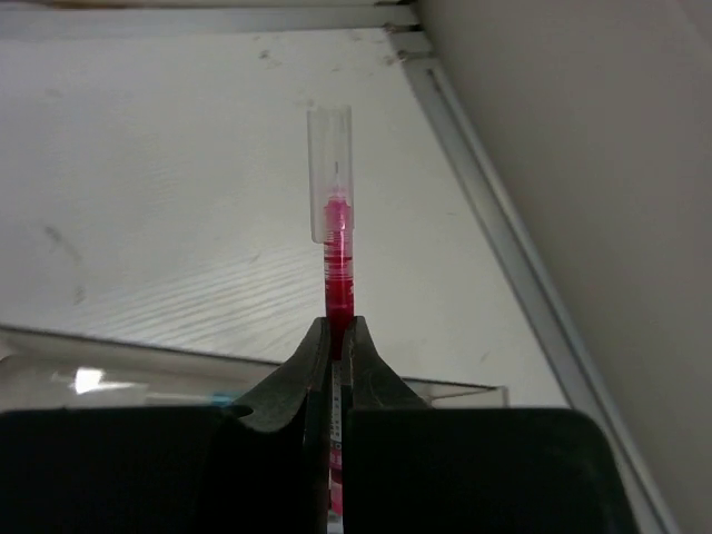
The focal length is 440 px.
Checking: how far is the red pen @ (337, 273) from the spot at pixel (530, 37) in centimeters? A rough figure will do. Tell me briefly. About 29 centimeters, straight-line.
Which is closer to where the photo was taken from, the spot at pixel (533, 255) or the red pen @ (337, 273)? Tell me briefly. The red pen @ (337, 273) is the nearer one.
What's the z-distance of the spot at pixel (411, 371) from the camera in centimeters? A rough figure will do. Tell me briefly. It's roughly 27 centimeters from the lens.
Is the spot at pixel (186, 178) less than 10 centimeters from the camera? No.
depth from camera for the spot at pixel (214, 323)
I need it in centimeters. A rough figure will do. Tell me briefly. 23 centimeters or so.
camera to the spot at pixel (367, 361) distance pls
I need it in centimeters. A rough figure will do. Tell me briefly. The depth is 10 centimeters.
